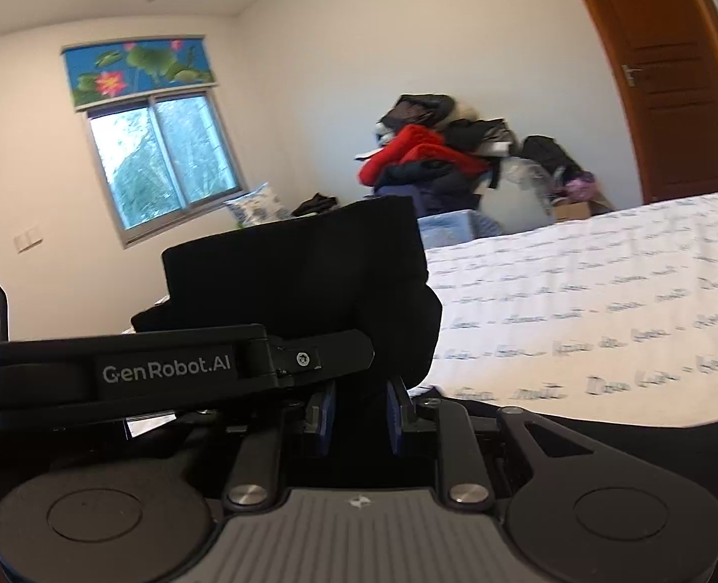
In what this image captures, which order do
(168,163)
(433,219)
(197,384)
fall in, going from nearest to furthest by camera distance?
(197,384)
(433,219)
(168,163)

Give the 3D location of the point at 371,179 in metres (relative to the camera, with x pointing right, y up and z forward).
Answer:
(0.072, 0.653, 2.142)

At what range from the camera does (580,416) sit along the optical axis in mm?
245

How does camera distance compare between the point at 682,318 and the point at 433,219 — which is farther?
the point at 433,219

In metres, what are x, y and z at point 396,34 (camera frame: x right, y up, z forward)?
(0.258, 1.791, 2.193)

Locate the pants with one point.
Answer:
(313, 271)

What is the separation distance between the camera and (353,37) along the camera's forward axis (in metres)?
2.334

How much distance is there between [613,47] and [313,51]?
7.062ft

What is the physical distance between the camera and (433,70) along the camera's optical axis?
2196 mm

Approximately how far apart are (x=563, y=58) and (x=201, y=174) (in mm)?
2626

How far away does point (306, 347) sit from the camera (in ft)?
0.319

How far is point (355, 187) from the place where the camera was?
286.1 centimetres

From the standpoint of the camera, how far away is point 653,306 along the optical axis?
0.313 meters

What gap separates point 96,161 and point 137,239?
61.4 centimetres

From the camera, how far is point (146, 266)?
2175 millimetres

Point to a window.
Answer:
(162, 159)

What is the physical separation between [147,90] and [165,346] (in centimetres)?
299.2

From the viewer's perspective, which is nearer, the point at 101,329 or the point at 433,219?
the point at 433,219

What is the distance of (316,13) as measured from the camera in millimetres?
2379
